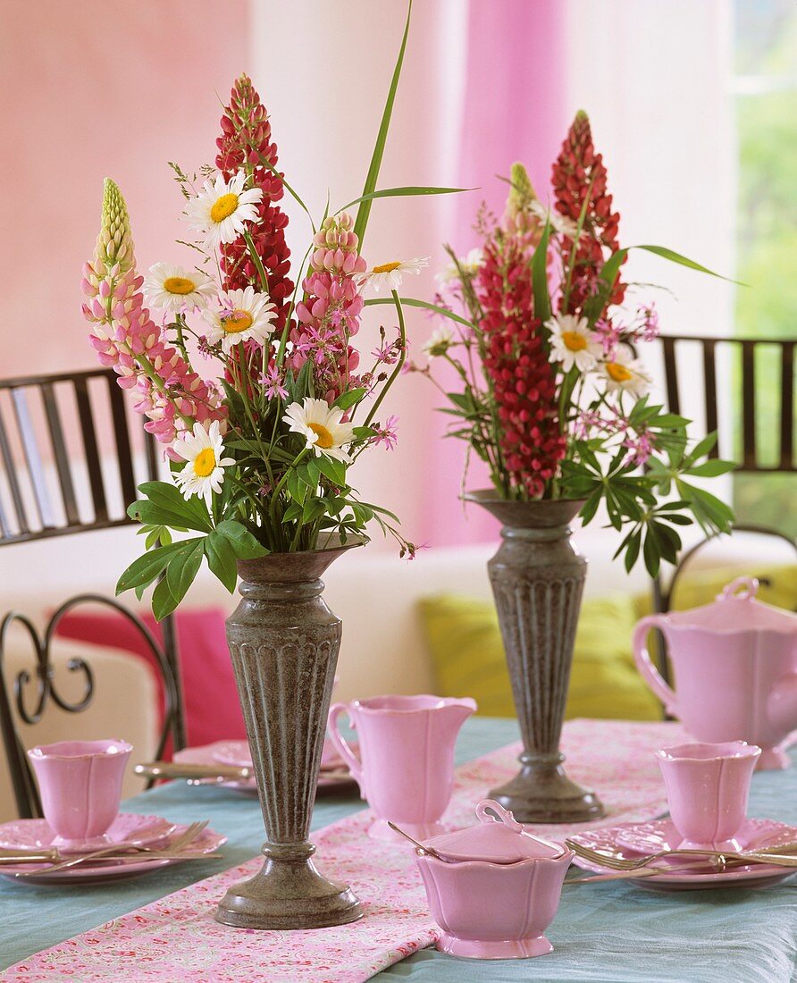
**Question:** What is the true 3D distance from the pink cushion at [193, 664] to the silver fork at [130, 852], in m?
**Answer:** approx 1.523 m

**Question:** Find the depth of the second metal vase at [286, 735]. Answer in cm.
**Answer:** Close to 162.6 cm.

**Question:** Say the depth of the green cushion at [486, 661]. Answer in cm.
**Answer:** Somewhere near 348.5 cm.

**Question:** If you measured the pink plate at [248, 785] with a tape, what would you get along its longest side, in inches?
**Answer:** Estimated 7.3 in.

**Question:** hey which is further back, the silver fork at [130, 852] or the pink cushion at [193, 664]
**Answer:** It's the pink cushion.

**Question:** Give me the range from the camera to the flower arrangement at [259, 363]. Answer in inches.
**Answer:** 64.2 in.

